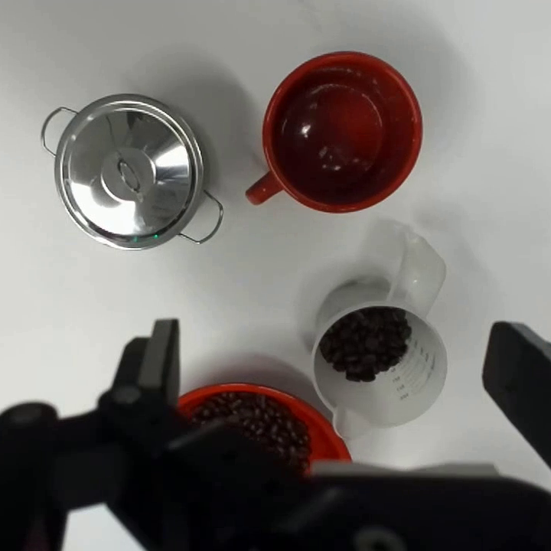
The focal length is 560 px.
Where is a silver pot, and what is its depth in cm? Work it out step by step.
Location: (127, 159)
Edges: (106, 97), (156, 245)
Apparent span = √((156 − 106)² + (245 − 97)²) = 156 px
Physical span ≈ 10.0 cm
Distance = focal length × physical span ÷ apparent span = 560 × 10.0 ÷ 156 = 35.9 cm
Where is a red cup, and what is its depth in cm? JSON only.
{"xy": [341, 128], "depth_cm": 41.3}
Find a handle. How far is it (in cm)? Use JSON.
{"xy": [209, 236], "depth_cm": 44.4}
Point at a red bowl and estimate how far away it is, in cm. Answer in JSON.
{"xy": [327, 446], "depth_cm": 44.4}
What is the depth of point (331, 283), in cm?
44.5
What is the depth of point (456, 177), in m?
0.415
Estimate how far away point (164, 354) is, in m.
0.133
